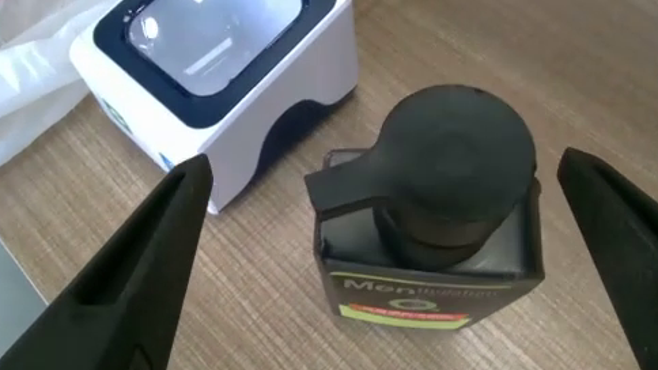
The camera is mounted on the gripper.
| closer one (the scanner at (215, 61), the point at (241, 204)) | the scanner at (215, 61) |
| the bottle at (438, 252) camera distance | 0.101 m |
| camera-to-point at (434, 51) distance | 0.269 m |
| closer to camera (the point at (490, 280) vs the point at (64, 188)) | the point at (490, 280) |
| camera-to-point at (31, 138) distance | 0.246 m |
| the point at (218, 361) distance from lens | 0.199 m |
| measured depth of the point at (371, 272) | 0.117 m |
